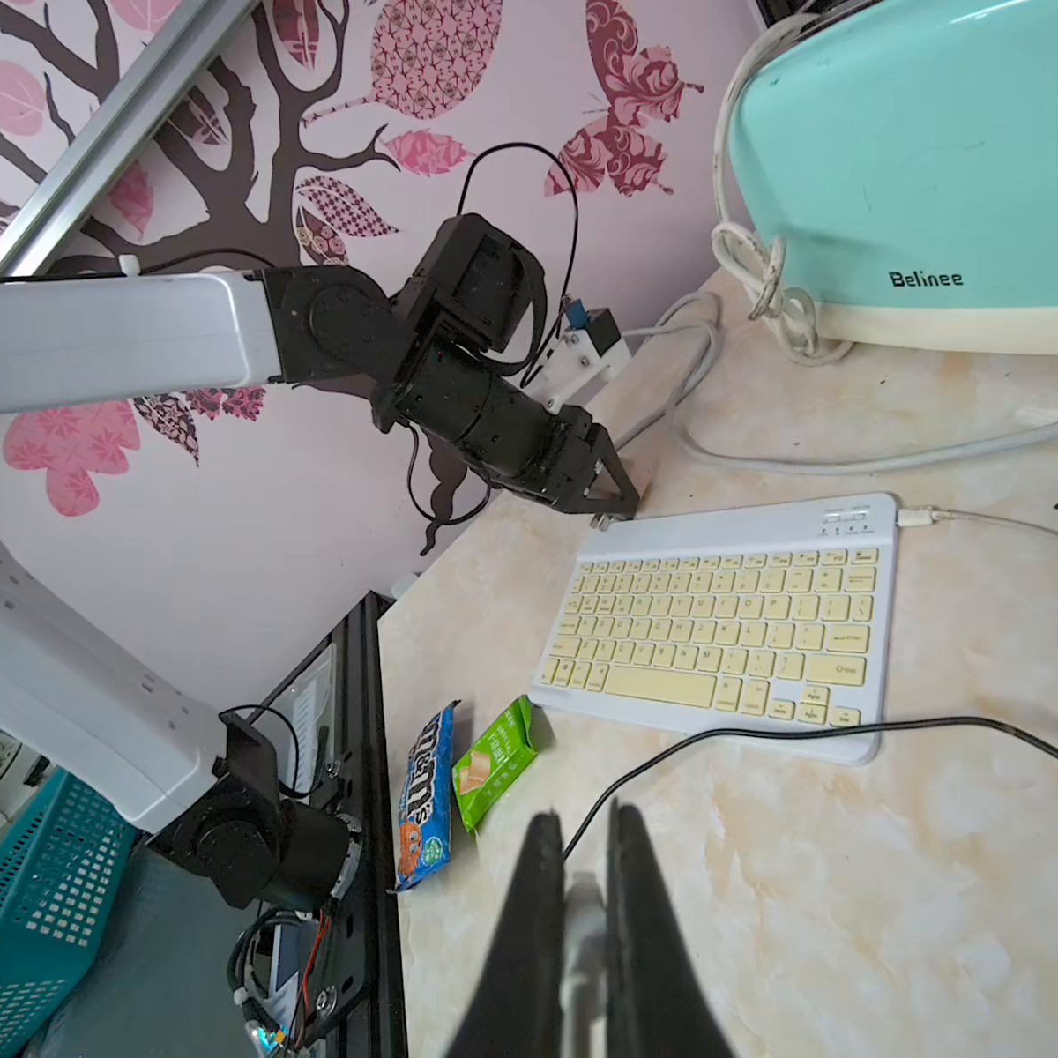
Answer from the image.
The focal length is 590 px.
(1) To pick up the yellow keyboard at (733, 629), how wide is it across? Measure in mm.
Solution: About 149 mm.
